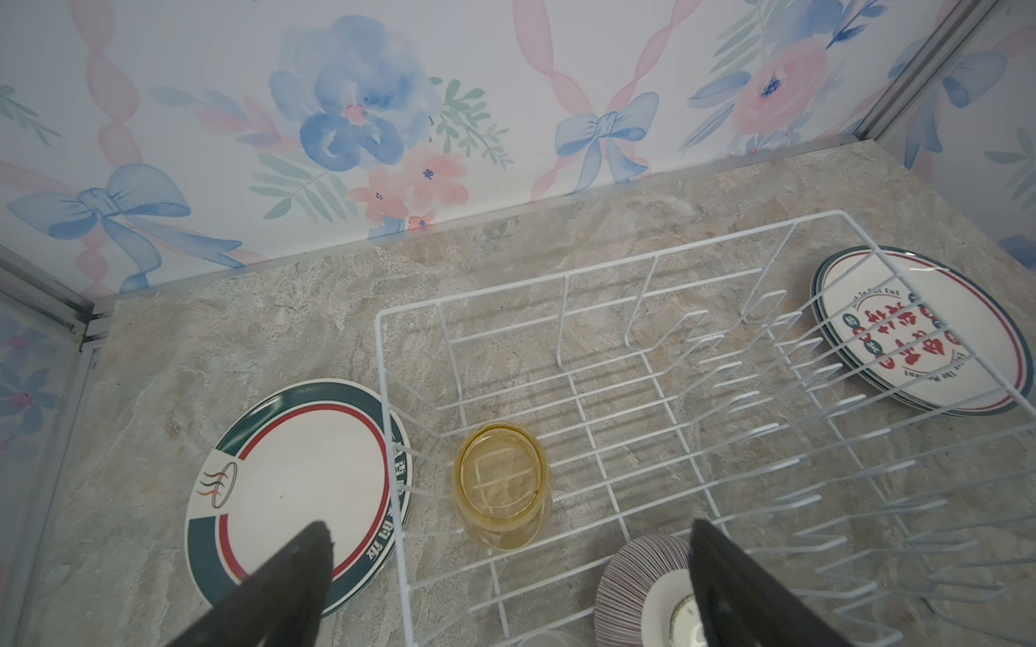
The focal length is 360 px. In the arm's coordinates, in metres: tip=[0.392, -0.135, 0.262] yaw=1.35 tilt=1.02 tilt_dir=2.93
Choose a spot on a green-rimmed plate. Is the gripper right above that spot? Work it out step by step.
Green-rimmed plate: pixel (293, 468)
Spot straight below the gripper: (507, 565)
Error right in the image: about -0.190 m
Error up in the image: about 0.070 m
Image right, in the arm's axes = (cos(yaw), sin(yaw)) = (cos(1.35), sin(1.35)) = (0.219, 0.976)
Image up, in the arm's axes = (-sin(yaw), cos(yaw)) = (-0.976, 0.219)
Move = error right * image right + error up * image up = -0.190 * (0.219, 0.976) + 0.070 * (-0.976, 0.219) = (-0.110, -0.170) m
Goal = tip + move = (0.392, -0.135) + (-0.110, -0.170) = (0.282, -0.305) m
Distance to move = sqrt((-0.110)^2 + (-0.170)^2) = 0.202 m
Lined up (within 0.02 m)? 0.202 >= 0.02, so no
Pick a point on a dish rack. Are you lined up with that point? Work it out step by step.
Dish rack: pixel (829, 452)
Spot straight below the gripper: (507, 565)
Error right in the image: about 0.314 m
Error up in the image: about 0.086 m
Image right, in the arm's axes = (cos(yaw), sin(yaw)) = (cos(1.35), sin(1.35)) = (0.219, 0.976)
Image up, in the arm's axes = (-sin(yaw), cos(yaw)) = (-0.976, 0.219)
Move = error right * image right + error up * image up = 0.314 * (0.219, 0.976) + 0.086 * (-0.976, 0.219) = (-0.015, 0.325) m
Goal = tip + move = (0.392, -0.135) + (-0.015, 0.325) = (0.377, 0.190) m
Distance to move = sqrt((-0.015)^2 + 0.325^2) = 0.325 m
Lined up (within 0.02 m)? 0.325 >= 0.02, so no
